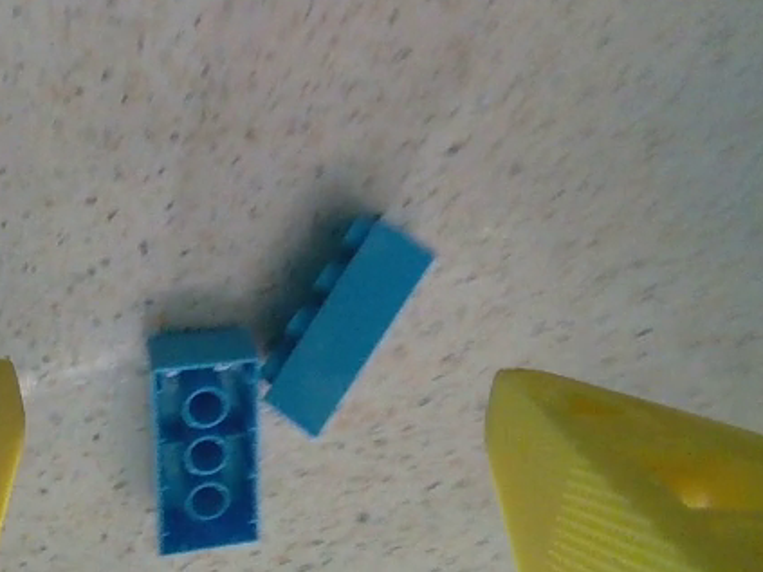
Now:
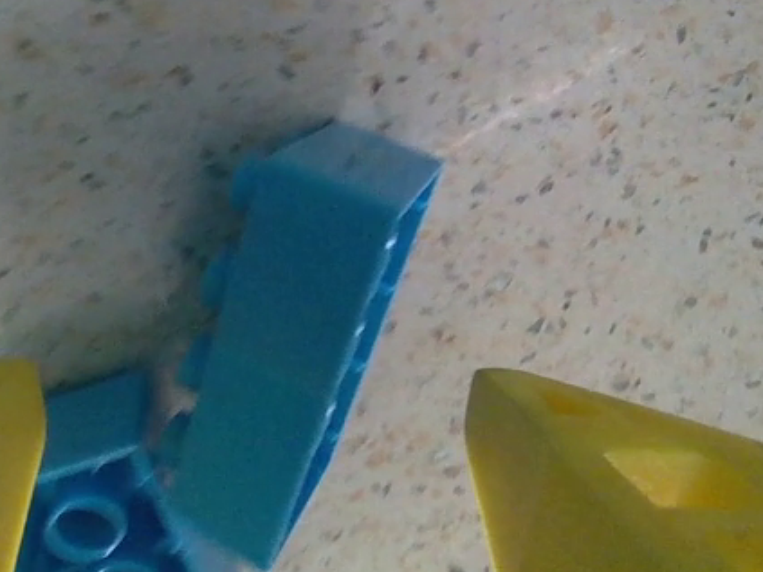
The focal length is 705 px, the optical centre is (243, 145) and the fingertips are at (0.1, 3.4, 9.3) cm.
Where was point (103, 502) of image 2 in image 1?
[221, 392]
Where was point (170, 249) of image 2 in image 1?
[277, 262]
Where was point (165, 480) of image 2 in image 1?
[261, 388]
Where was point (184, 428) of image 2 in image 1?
[287, 356]
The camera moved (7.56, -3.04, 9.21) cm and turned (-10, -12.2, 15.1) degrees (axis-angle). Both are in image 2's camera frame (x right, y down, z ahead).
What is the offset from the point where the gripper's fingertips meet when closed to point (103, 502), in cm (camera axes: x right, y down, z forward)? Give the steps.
Same point in image 1: (221, 392)
Lens distortion: small
Without the rotation = (221, 392) rotated by (10, 12.2, -15.1) degrees = (417, 243)
Shift in x = 417 - 103 = 314 px
Pixels from centre = 417 - 243 = 174 px
Depth = (focal length * move right - pixels from centre * move ahead) / shift = (705 * 7.56 - 174 * 9.21) / 314 = (5329.8 - 1602.54) / 314 = 3727.26 / 314 = 11.9 cm
Right of the camera = (x - centre x) * depth / focal length = (103 - 243) * 11.9 / 705 = -2.4 cm
Down from the camera = (y - centre y) * depth / focal length = (502 - 145) * 11.9 / 705 = 6.0 cm
Offset = (right, down, depth) - fingertips = (-2.4, 6.0, 11.9) - (0.1, 3.4, 9.3) = (-2.5, 2.6, 2.6) cm
Between the fingers? no
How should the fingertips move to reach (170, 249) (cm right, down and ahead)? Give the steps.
Same point in image 1: (277, 262)
Lens distortion: small
Without the rotation = (277, 262) rotated by (10, 12.2, -15.1) degrees = (443, 108)
Shift in x = 443 - 170 = 273 px
Pixels from centre = 443 - 243 = 200 px
Depth = (focal length * move right - pixels from centre * move ahead) / shift = (705 * 7.56 - 200 * 9.21) / 273 = (5329.8 - 1842) / 273 = 3487.8 / 273 = 12.8 cm
Right of the camera = (x - centre x) * depth / focal length = (170 - 243) * 12.8 / 705 = -1.3 cm
Down from the camera = (y - centre y) * depth / focal length = (249 - 145) * 12.8 / 705 = 1.9 cm
Offset = (right, down, depth) - fingertips = (-1.3, 1.9, 12.8) - (0.1, 3.4, 9.3) = (-1.4, -1.5, 3.5) cm
Between the fingers? no
